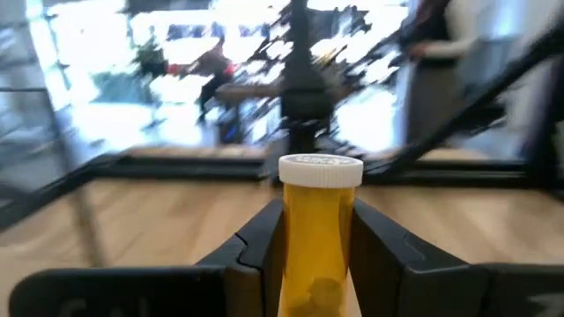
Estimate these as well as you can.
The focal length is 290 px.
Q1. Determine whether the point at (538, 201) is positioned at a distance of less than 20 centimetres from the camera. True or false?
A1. false

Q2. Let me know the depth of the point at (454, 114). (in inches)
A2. around 15.9 inches

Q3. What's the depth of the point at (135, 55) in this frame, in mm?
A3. around 2992 millimetres

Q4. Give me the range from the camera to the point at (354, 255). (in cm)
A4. around 8.6 centimetres

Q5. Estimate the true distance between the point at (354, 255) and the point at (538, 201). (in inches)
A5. around 18.0 inches

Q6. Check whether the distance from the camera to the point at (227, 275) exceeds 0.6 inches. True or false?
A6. true

